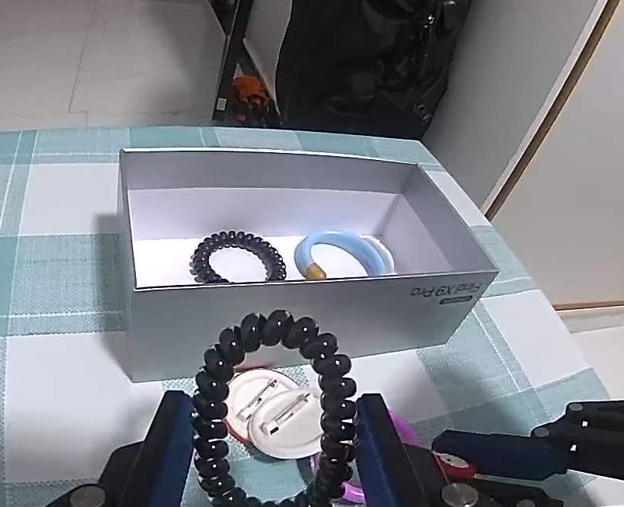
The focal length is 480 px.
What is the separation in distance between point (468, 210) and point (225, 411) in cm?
32.8

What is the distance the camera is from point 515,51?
19.35 inches

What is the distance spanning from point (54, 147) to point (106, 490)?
0.978 ft

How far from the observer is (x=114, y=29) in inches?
60.80

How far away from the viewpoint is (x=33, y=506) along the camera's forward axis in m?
0.141

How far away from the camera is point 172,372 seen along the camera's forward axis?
20.1 centimetres

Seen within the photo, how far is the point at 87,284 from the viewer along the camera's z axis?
22.8 cm

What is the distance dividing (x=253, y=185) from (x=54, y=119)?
1018 millimetres

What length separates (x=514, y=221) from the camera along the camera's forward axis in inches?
23.83

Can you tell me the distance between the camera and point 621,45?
42.3 cm

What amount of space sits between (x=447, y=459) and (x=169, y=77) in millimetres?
1408

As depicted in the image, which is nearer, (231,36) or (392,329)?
(392,329)

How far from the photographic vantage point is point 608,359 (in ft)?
3.353

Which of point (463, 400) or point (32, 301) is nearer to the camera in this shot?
point (32, 301)

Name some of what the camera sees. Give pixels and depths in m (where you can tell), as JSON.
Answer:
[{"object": "glossy black coiled hair-tie ring", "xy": [272, 429]}, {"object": "grey cardboard box", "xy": [193, 320], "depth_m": 0.180}]

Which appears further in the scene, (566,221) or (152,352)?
(566,221)

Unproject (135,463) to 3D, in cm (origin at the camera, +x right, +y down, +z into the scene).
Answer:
(-3.4, 4.0, 8.1)

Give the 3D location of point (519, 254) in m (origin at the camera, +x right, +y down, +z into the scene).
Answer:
(0.312, -0.003, 0.673)
